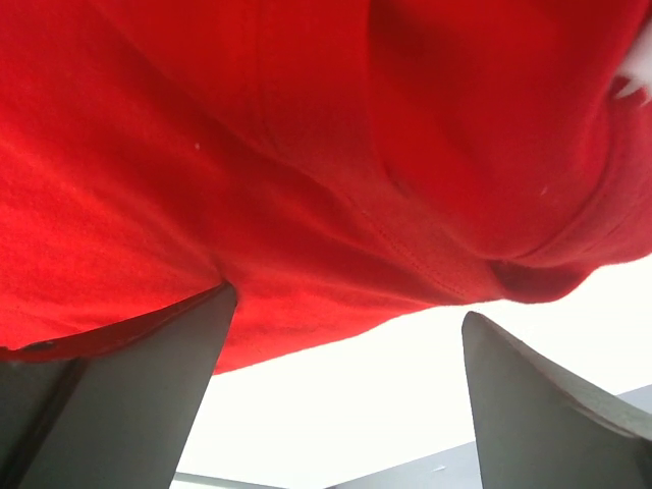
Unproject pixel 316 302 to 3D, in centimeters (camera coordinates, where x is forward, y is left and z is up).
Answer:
(15.1, 0.4, -2.0)

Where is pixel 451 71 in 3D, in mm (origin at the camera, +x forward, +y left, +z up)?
(98, -31, 44)

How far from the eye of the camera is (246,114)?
104 mm

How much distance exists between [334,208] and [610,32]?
0.08m

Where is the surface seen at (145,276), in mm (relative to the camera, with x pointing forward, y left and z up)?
(139, 64, -9)

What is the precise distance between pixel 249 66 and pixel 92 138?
0.05 m

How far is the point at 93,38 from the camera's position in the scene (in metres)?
0.09

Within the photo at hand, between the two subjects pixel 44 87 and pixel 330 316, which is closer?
pixel 44 87

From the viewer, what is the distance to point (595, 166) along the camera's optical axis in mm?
113

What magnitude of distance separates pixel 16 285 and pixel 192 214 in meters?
0.07

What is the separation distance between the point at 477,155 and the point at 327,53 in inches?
2.00

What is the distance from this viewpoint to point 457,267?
136mm

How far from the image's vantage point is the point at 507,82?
99 millimetres

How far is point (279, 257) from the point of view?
13.1 cm

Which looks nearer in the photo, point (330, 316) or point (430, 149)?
point (430, 149)

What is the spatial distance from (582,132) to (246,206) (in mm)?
97

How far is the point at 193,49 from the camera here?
0.308 ft

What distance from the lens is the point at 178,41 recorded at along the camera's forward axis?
0.304 feet

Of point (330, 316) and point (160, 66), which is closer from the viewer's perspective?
point (160, 66)

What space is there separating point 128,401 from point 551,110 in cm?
12.4

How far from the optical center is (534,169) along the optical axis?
113 millimetres
